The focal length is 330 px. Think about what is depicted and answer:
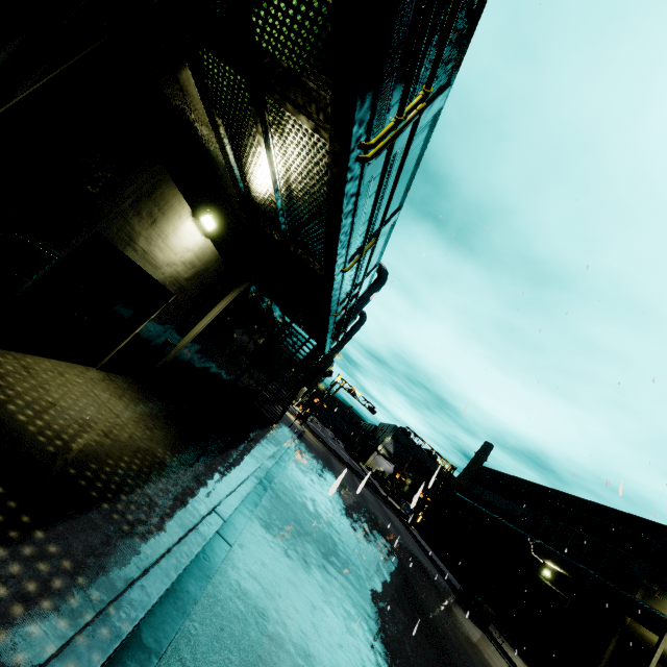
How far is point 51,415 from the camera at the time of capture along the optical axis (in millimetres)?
4934

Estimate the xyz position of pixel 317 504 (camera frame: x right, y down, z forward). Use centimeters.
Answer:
(-69, 729, 1418)

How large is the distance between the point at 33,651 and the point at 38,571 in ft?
2.23

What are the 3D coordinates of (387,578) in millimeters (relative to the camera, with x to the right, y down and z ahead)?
(2044, 9349, 12703)

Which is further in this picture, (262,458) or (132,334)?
(262,458)

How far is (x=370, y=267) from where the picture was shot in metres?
27.2

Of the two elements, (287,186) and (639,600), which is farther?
(639,600)

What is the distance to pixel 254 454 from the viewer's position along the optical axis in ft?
39.5

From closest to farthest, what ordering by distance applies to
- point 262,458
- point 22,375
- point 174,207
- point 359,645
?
point 22,375 → point 174,207 → point 359,645 → point 262,458

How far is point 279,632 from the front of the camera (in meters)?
5.21

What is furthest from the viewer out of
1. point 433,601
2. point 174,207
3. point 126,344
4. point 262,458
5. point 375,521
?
point 375,521

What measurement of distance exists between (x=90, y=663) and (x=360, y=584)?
30.0 feet

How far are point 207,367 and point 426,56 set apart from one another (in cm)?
1277

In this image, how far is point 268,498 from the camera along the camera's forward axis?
1008 centimetres

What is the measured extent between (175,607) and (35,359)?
485 cm

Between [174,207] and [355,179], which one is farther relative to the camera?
[174,207]

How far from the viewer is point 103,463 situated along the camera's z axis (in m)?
4.92

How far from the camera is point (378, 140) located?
3393 mm

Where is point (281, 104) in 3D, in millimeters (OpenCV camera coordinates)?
(-573, -2541, 3705)

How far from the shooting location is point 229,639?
170 inches

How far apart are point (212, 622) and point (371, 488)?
41044 mm

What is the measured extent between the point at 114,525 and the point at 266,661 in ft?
9.03

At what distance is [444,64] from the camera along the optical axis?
11359mm
